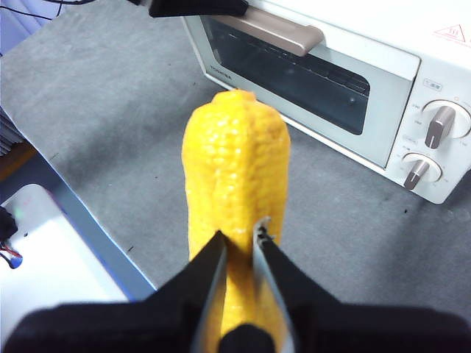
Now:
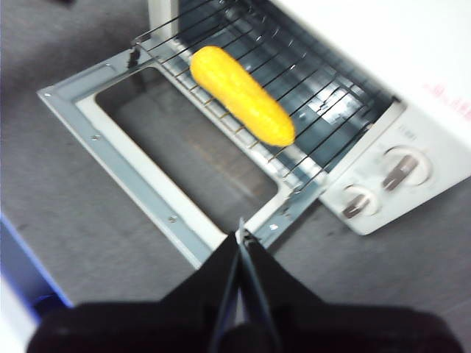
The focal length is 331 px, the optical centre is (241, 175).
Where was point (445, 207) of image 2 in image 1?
out of view
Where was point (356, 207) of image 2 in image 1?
[415, 174]
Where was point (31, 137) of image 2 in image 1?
[128, 177]
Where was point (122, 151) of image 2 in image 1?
hidden
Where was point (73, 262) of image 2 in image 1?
[171, 271]
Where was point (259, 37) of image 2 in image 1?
hidden
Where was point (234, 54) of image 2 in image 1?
hidden
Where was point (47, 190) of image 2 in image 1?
[145, 217]
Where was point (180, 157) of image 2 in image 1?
hidden
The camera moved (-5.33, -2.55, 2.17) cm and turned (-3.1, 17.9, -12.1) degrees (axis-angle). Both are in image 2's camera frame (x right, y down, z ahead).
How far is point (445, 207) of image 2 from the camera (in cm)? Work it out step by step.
In image 1: out of view, so can't triangulate
Depth ≈ 44.2 cm
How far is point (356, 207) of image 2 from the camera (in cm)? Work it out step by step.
In image 1: (415, 174)
Lens distortion: small
Without the rotation = (415, 174) rotated by (3.1, -17.9, 12.1) degrees = (298, 180)
Shift in x = 298 − 356 = -58 px
Pixels from centre = 298 − 241 = 57 px
Depth = (focal length × move right − pixels from centre × move ahead) ÷ shift = (331 × (-5.33) − 57 × 2.17) ÷ (-58) = (-1764.23 − 123.69) ÷ (-58) = -1887.92 ÷ (-58) = 32.6 cm
